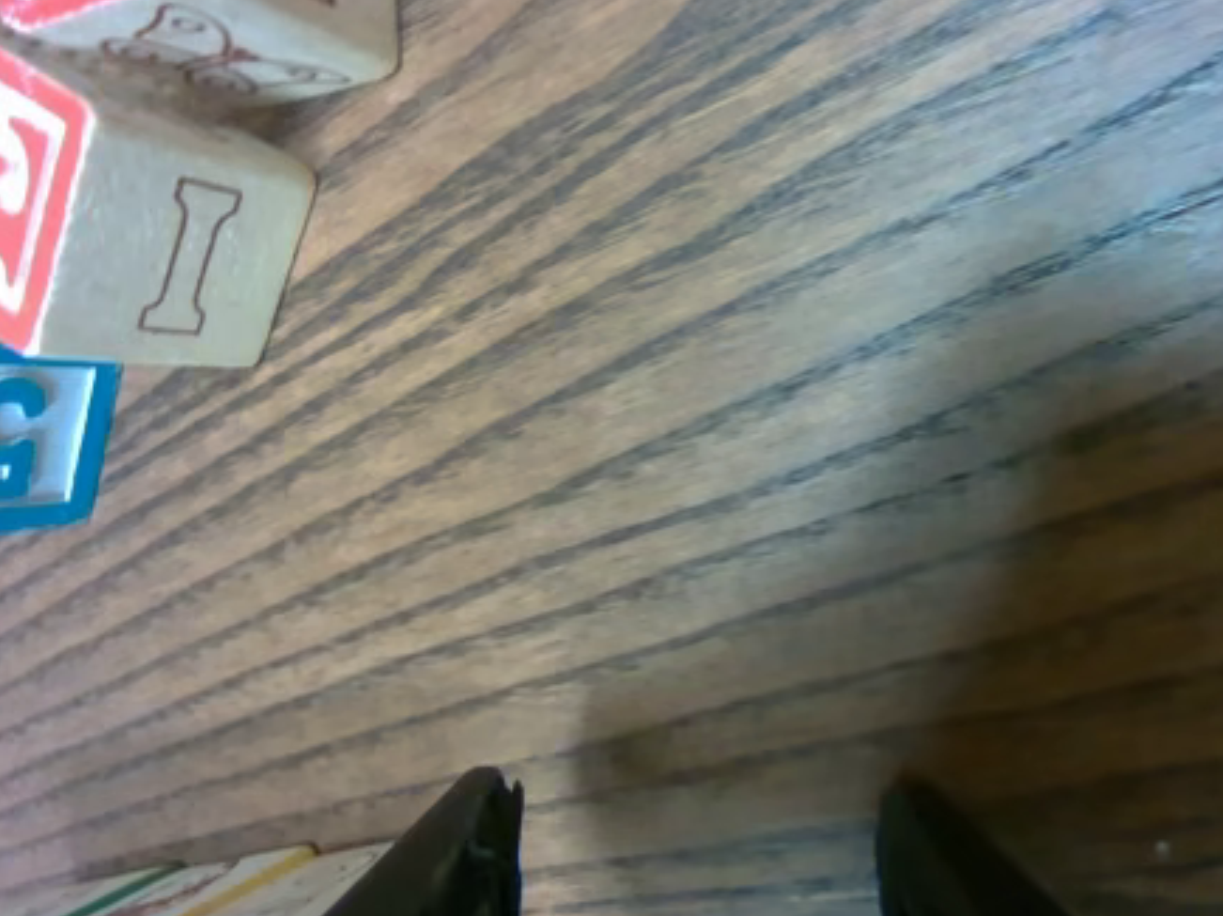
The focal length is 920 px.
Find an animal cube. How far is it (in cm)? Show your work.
Position in the image: (105, 218)
Endpoints: (46, 353), (131, 99)
Size in the image = sqrt((131 - 46)^2 + (353 - 99)^2) = 268 px
True size: about 3.0 cm
Distance = focal length * true size / size in the image = 920 * 3.0 / 268 = 10.3 cm
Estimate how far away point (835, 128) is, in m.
0.095
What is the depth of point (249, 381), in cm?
13.1
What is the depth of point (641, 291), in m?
0.106
